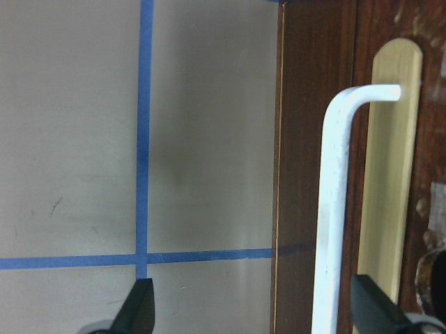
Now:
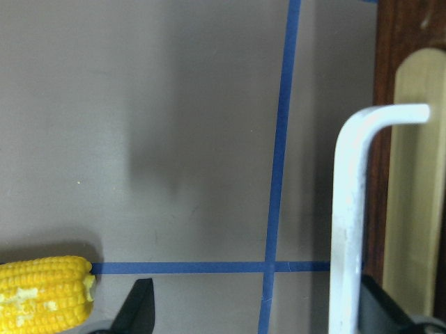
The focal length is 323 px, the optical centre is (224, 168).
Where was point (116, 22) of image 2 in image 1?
out of view
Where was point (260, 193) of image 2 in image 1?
[126, 186]
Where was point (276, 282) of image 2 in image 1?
[149, 274]
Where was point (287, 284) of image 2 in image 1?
[161, 275]
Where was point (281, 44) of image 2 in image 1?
[137, 38]
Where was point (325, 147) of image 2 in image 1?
[191, 140]
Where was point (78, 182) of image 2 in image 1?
out of view
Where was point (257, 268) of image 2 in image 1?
[128, 261]
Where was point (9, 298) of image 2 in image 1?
out of view
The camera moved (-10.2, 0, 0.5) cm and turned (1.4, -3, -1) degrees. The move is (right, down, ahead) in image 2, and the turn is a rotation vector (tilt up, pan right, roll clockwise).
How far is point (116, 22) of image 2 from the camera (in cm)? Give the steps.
Match in image 1: out of view, so can't triangulate
Estimated depth ≈ 23.8 cm
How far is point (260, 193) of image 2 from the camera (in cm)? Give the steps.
Match in image 1: (126, 186)
Lens distortion: small
Corrected for the turn = (126, 186) rotated by (-1.4, 3, 1) degrees = (144, 192)
Parallax in x = 144 − 260 = -116 px
Pixels from centre = 144 − 224 = -80 px
Depth = (focal length × move right − pixels from centre × move ahead) ÷ parallax = (323 × (-10.2) − (-80) × 0.5) ÷ (-116) = (-3294.6 − (-40)) ÷ (-116) = -3254.6 ÷ (-116) = 28.1 cm
